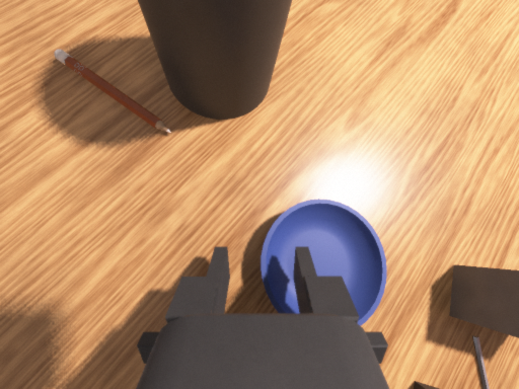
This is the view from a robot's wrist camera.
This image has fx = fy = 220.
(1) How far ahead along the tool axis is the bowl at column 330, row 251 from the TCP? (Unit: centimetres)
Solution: Looks like 2.0 cm.
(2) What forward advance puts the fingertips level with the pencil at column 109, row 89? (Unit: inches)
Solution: Approximately 2.6 in.
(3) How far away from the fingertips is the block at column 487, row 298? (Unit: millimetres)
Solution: The fingertips are 145 mm from the block at column 487, row 298.
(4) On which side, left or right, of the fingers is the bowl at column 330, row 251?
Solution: Right, judging by the image.
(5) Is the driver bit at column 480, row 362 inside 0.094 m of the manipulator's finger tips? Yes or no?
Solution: No.
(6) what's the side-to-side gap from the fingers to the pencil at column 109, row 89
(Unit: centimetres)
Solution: 10.4 cm to the left or so.
